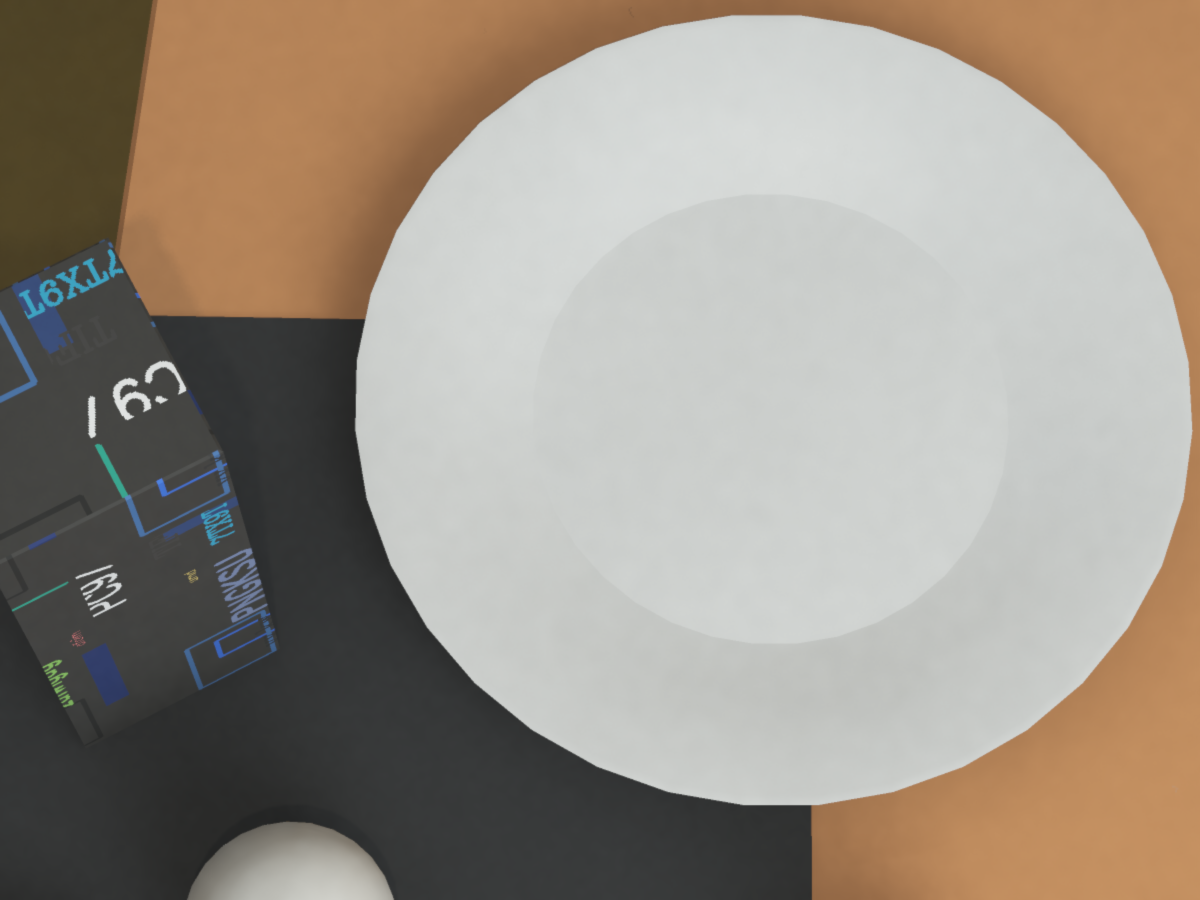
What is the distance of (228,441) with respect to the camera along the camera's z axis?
3.794 feet

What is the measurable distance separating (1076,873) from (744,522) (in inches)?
5.95

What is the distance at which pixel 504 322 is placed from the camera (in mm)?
1161

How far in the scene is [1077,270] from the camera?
1.162 metres

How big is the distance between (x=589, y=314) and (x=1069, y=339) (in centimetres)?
15.5

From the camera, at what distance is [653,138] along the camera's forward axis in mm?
1178

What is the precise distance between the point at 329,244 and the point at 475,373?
0.228 ft

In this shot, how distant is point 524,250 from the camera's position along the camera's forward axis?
1167 mm

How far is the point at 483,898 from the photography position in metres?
1.110

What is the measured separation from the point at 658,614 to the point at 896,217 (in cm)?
15.6

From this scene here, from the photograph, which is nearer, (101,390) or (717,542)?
(101,390)

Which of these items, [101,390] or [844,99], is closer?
[101,390]

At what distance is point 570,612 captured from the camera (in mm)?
1130

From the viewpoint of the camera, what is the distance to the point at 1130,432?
3.749ft

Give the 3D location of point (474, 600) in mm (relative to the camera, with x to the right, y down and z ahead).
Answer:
(-39, 47, 1123)

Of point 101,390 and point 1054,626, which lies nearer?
point 101,390

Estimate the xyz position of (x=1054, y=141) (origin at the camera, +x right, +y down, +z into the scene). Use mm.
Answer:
(147, -100, 1168)
